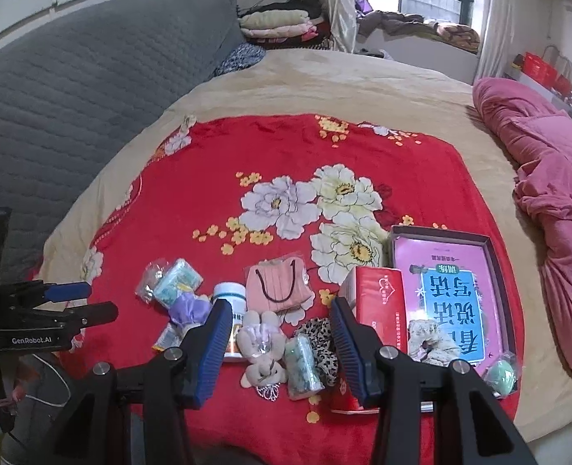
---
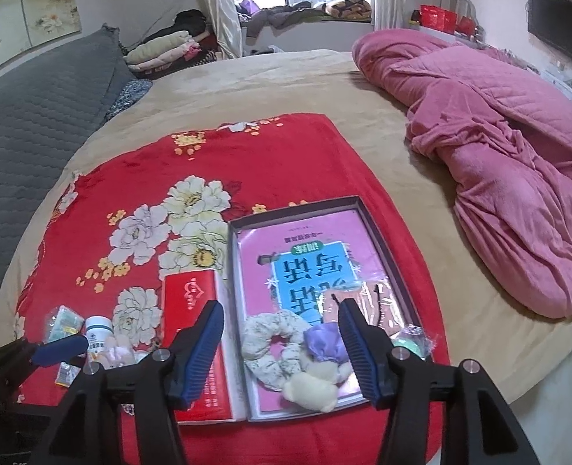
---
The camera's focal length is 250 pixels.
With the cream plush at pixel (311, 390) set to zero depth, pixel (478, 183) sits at 112 mm.
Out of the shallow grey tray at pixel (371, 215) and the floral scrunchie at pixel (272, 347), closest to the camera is the floral scrunchie.
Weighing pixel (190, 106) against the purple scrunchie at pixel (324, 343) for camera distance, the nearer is the purple scrunchie at pixel (324, 343).
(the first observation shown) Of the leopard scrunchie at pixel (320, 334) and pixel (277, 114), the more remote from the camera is pixel (277, 114).
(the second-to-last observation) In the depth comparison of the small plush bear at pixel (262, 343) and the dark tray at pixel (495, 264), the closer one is the small plush bear.
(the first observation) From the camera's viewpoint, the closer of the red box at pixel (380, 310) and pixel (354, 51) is the red box at pixel (380, 310).
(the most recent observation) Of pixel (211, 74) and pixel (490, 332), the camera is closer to pixel (490, 332).
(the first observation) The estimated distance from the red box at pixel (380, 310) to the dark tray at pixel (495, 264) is 298 mm.
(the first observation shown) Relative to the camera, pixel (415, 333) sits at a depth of 285 mm.
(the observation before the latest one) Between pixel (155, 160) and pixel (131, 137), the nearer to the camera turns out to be pixel (155, 160).
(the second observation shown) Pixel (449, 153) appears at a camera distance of 414 mm.
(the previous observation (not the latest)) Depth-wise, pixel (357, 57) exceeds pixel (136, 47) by 611 mm.
